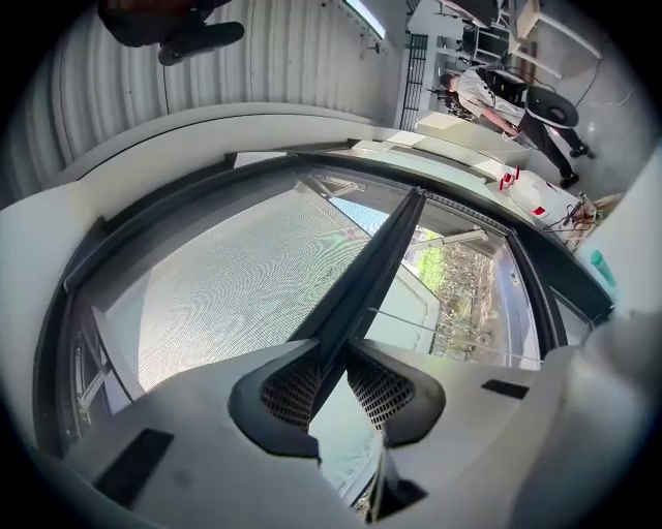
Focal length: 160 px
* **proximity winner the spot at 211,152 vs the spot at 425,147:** The spot at 211,152
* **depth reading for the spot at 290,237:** 492 millimeters
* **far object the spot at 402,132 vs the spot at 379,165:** The spot at 402,132
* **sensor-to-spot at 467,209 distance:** 331 millimeters
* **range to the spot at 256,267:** 404 millimeters
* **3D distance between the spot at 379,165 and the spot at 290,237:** 362 millimeters
